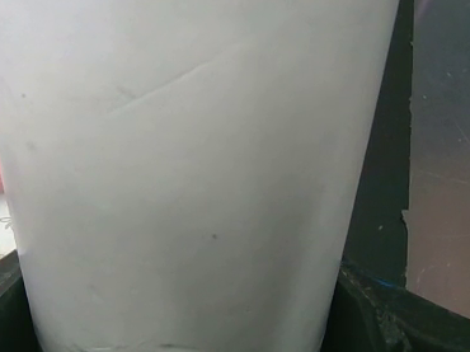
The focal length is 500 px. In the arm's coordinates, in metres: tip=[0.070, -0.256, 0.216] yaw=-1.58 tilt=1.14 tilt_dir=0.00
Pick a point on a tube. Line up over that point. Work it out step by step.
Tube: pixel (181, 28)
Spot straight below the gripper: (182, 240)
Offset right in the image: about 0.003 m
Offset up in the image: about 0.006 m
Image right, in the arm's axes = (cos(yaw), sin(yaw)) = (cos(-1.58), sin(-1.58)) = (-0.009, -1.000)
Image up, in the arm's axes = (-sin(yaw), cos(yaw)) = (1.000, -0.009)
Move = offset right * image right + offset up * image up = 0.003 * (-0.009, -1.000) + 0.006 * (1.000, -0.009) = (0.006, -0.003) m
New position = tip + move = (0.070, -0.256) + (0.006, -0.003) = (0.076, -0.259) m
Length of the move = sqrt(0.006^2 + (-0.003)^2) = 0.007 m
Lined up to begin with (within 0.02 m)? 0.007 < 0.02, so yes
